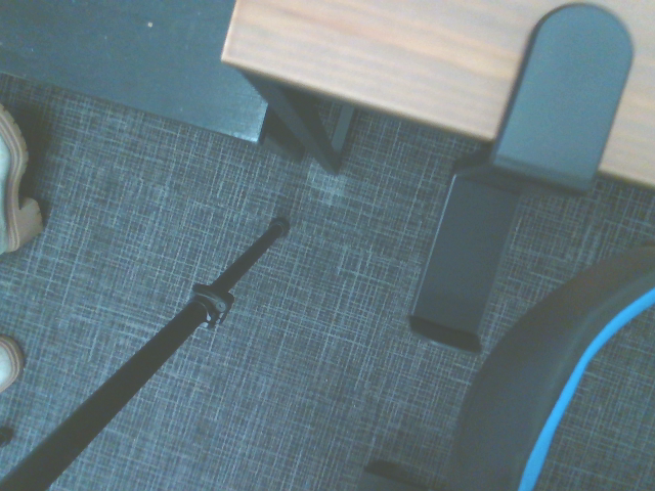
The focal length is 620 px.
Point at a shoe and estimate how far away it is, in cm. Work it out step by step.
Location: (12, 360)
Edge pixels: (12, 339), (12, 384)
Size in pixels = 384 - 339 = 45 px
Physical size: about 7.3 cm
Depth = focal length * physical size / size in pixels = 620 * 7.3 / 45 = 100.6 cm
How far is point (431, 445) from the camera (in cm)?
100.0
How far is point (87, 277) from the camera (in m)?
1.033
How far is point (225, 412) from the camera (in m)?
1.017
